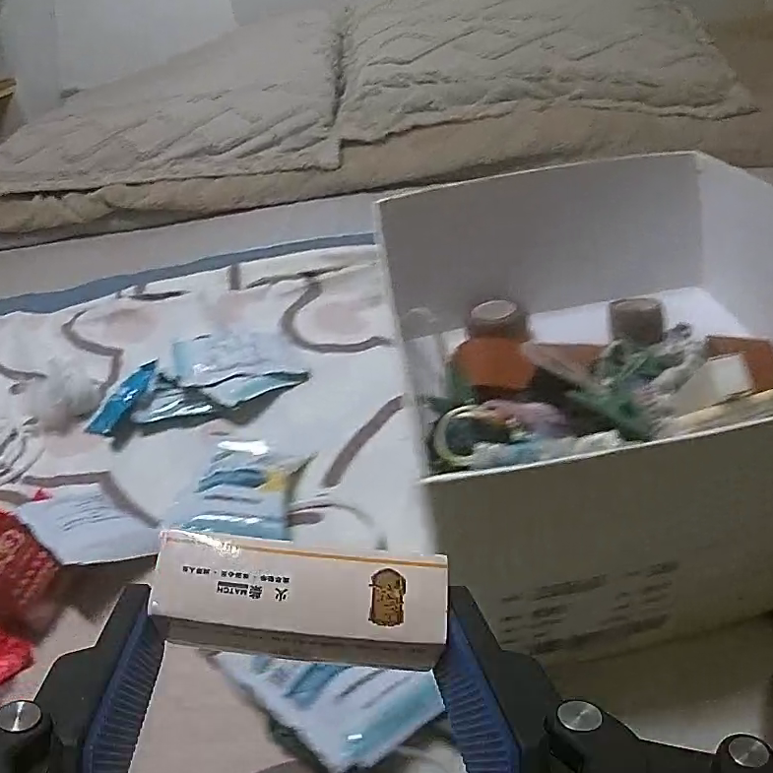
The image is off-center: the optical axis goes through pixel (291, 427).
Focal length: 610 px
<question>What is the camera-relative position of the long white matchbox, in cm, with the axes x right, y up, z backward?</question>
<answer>(0.0, -2.7, -10.6)</answer>
